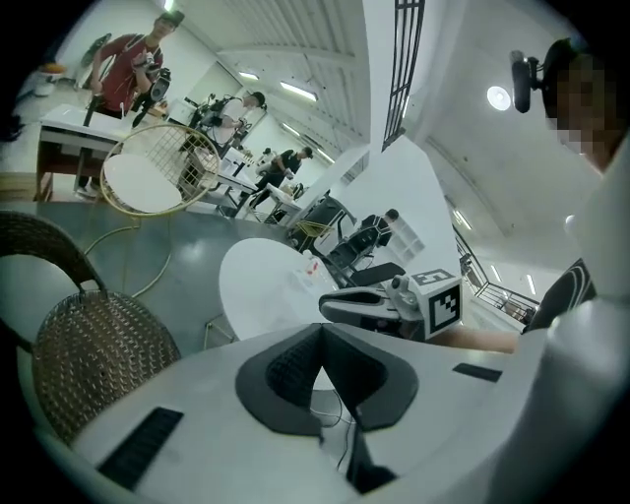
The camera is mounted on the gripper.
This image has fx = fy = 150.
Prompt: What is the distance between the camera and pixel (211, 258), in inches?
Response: Around 40.3 in

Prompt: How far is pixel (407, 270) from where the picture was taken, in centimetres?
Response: Around 316.1 cm

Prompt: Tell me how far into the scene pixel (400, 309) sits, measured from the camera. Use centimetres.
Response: Around 17.1 cm

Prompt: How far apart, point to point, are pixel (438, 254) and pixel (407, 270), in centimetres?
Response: Around 87.5 cm

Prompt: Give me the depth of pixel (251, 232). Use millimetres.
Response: Around 1774 mm

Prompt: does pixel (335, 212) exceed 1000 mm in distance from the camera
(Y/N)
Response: Y

